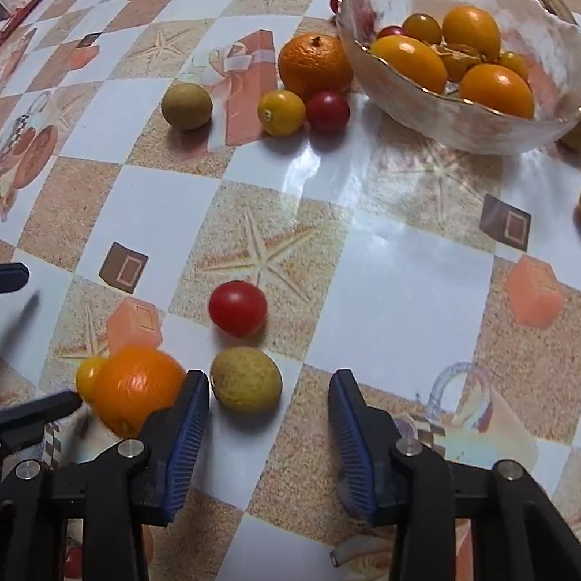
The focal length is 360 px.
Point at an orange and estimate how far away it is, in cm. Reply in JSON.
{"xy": [494, 86], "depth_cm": 10.7}
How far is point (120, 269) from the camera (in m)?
0.162
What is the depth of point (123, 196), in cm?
17.2
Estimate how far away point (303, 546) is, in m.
0.115
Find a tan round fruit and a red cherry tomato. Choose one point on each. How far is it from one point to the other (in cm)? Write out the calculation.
Tan round fruit: at (186, 107), depth ≈ 15.3 cm
Red cherry tomato: at (237, 307), depth ≈ 12.7 cm
Gap in the image plane ≈ 9.9 cm
Depth gap = 15.3 − 12.7 = 2.6 cm
Total distance = √(gap in the image plane² + depth gap²) = √(9.9² + 2.6²) = 10.2 cm
